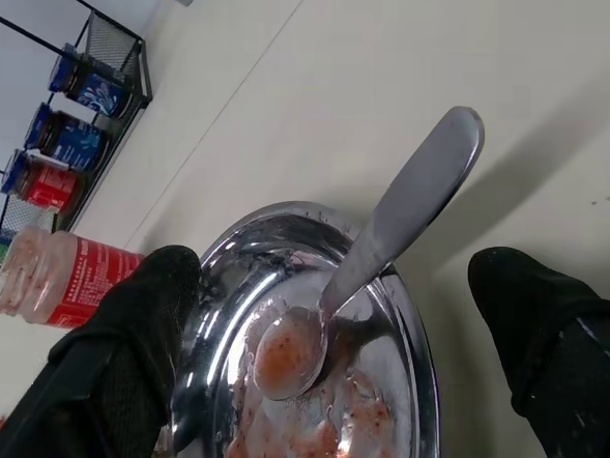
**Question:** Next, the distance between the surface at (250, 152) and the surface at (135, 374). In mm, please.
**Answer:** 188 millimeters.

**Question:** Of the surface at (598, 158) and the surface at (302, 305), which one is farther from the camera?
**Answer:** The surface at (302, 305).

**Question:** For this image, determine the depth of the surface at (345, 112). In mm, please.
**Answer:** 187 millimeters.

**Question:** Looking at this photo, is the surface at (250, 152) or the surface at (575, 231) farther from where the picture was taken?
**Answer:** The surface at (250, 152).

